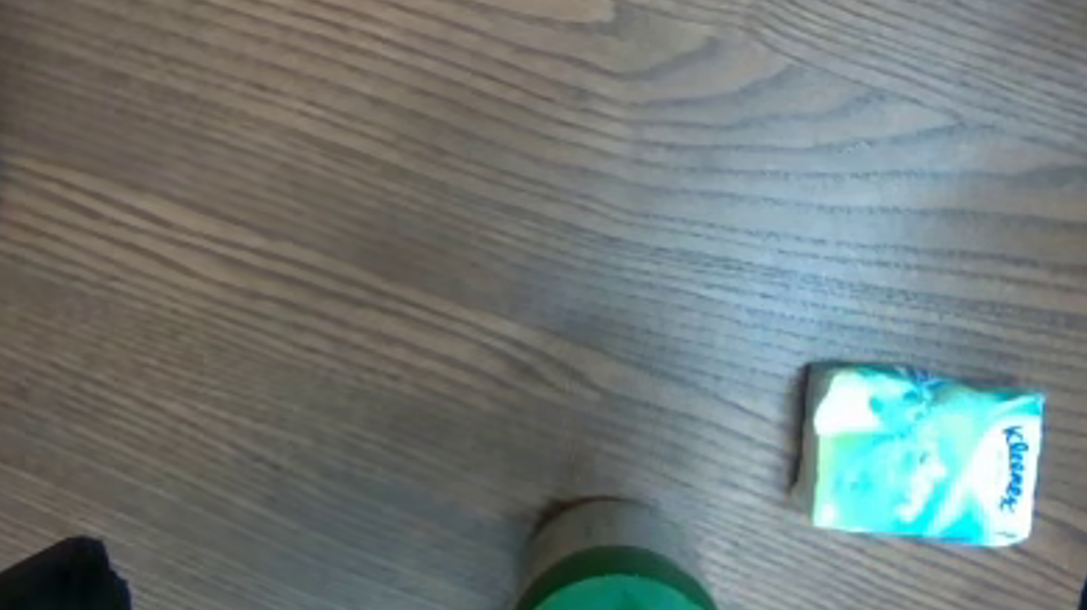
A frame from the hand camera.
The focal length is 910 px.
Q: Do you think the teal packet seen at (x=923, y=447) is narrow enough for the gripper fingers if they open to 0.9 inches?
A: no
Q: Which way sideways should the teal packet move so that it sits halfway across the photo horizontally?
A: left
